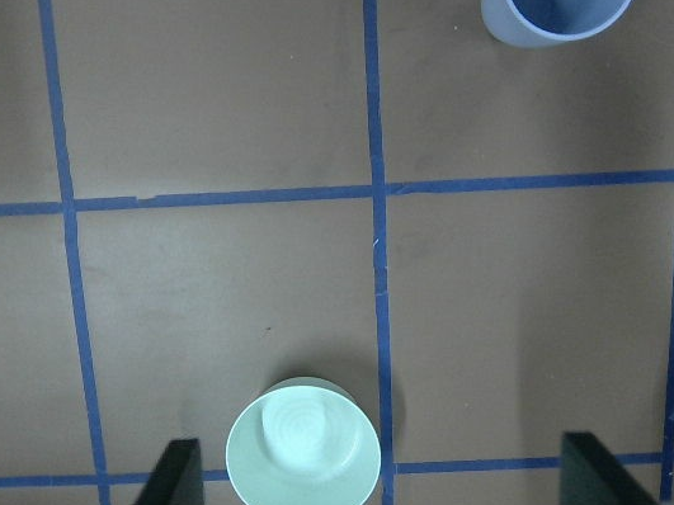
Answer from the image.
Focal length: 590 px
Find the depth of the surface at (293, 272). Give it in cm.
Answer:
Roughly 47.1 centimeters from the viewpoint.
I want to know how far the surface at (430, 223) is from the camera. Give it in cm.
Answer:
The surface at (430, 223) sits about 46.1 centimeters away.
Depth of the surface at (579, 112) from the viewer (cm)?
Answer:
That's 44.2 centimeters.
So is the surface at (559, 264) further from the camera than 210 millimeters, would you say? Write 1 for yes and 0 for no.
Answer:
1
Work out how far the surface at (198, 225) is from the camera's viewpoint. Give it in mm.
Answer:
Around 464 millimeters.
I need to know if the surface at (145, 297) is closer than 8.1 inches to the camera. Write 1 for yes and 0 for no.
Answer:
0
